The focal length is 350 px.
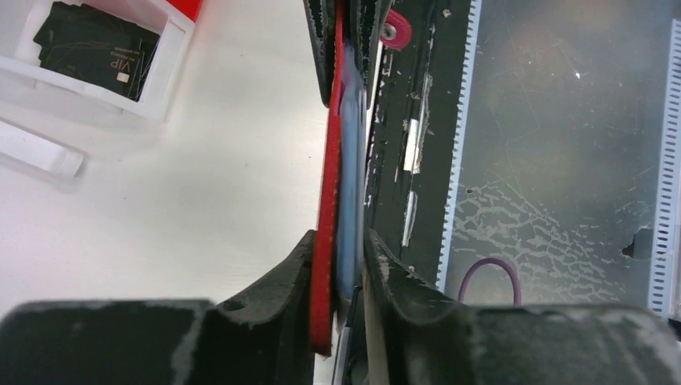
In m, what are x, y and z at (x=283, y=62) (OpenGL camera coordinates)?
(-0.078, 0.162, -0.430)

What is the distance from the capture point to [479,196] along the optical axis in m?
0.472

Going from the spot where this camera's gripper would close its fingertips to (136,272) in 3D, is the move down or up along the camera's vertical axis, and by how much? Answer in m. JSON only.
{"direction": "down", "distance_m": 0.070}

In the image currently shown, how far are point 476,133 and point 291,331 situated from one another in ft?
1.494

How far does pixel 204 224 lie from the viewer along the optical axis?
1.318ft

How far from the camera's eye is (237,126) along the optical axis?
0.415 metres

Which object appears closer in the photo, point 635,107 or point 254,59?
point 254,59

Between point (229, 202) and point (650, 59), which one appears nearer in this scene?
point (229, 202)

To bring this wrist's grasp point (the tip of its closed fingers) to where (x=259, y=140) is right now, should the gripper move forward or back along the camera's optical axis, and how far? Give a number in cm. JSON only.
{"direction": "forward", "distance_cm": 27.0}

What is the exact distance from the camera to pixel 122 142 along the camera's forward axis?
1.275 ft

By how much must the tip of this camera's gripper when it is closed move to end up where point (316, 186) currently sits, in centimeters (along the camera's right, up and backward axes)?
(-3.5, 2.7, -28.1)

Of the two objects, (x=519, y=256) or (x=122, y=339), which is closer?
(x=122, y=339)

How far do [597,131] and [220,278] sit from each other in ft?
1.869

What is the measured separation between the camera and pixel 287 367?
7.5cm

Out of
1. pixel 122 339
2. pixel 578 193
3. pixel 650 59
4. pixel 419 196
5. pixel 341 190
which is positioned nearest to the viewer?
pixel 122 339

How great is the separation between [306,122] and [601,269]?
1.560ft

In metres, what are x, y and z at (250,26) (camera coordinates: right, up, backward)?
(-0.117, 0.205, -0.424)

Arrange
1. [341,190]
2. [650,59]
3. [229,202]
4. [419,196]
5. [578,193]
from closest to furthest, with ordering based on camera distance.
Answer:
[341,190] → [229,202] → [419,196] → [578,193] → [650,59]

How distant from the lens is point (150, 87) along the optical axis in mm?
359

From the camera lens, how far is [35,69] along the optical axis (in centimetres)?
30.9

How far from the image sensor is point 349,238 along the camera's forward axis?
0.345 feet

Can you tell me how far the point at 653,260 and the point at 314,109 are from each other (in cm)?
55.8

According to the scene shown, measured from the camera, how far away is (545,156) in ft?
1.630

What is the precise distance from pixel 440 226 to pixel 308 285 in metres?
0.380

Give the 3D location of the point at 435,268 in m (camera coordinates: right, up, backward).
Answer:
(0.117, -0.098, -0.452)

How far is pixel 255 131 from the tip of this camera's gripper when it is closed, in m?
0.305

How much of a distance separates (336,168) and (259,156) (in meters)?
0.333
